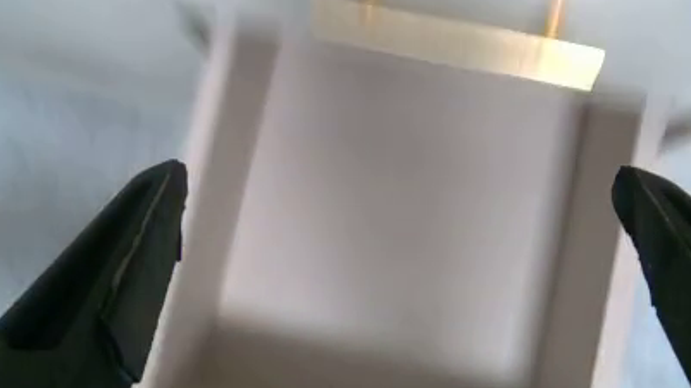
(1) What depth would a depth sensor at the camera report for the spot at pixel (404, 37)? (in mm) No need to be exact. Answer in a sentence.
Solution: The depth is 300 mm.
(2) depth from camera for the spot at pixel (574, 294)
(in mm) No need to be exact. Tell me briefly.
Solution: Around 469 mm.
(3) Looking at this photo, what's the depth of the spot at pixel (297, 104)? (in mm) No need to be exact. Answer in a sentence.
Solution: The depth is 541 mm.
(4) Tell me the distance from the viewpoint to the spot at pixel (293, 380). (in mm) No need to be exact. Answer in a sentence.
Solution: I'd say 550 mm.
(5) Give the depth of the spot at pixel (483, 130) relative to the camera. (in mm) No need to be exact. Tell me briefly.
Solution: Depth: 534 mm.
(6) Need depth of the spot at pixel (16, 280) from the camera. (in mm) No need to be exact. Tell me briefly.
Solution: Close to 956 mm.
